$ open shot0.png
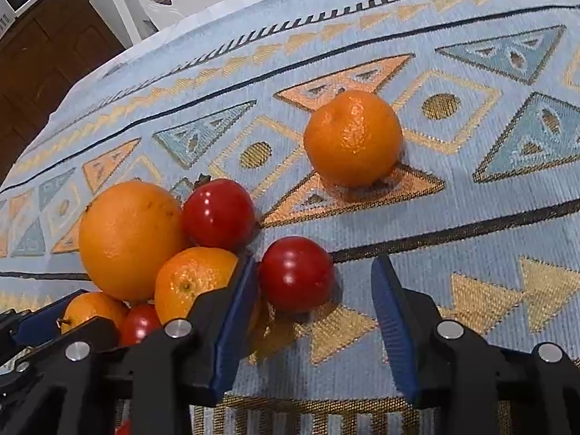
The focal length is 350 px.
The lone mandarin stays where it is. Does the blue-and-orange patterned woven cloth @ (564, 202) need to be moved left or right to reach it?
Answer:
left
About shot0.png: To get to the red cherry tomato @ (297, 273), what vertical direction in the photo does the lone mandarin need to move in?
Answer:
down
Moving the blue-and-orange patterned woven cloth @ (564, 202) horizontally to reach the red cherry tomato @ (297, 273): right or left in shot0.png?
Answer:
left
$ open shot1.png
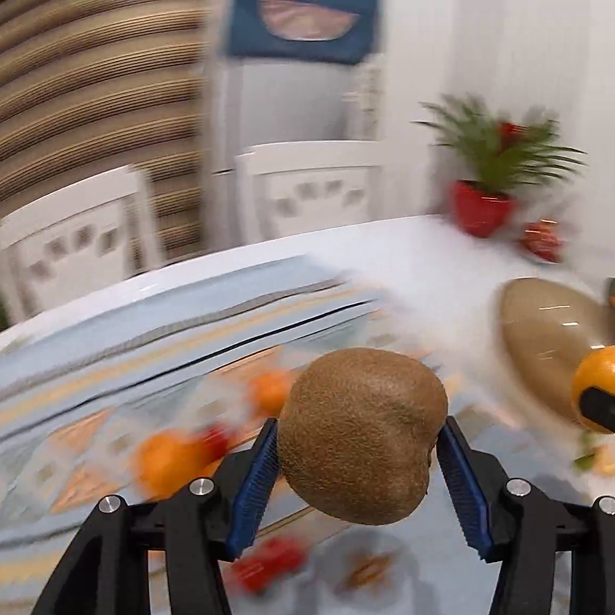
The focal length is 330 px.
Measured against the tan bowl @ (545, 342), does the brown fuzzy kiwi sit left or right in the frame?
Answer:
left
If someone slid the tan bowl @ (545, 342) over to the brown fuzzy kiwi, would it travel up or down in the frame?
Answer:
down
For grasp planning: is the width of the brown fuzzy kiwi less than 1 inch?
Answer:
no
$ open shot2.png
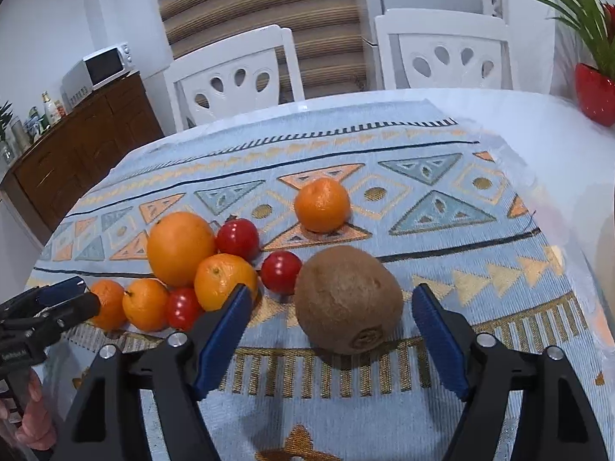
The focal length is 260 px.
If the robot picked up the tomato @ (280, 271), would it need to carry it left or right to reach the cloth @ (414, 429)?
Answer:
right
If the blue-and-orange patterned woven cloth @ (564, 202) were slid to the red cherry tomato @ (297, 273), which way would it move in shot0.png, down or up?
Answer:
down
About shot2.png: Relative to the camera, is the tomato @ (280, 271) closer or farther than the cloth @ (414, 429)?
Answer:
farther
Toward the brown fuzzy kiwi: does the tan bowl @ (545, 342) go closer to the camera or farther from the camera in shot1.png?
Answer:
closer
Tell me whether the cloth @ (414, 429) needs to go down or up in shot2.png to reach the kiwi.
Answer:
up
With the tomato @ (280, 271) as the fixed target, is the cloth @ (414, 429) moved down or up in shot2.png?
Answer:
up
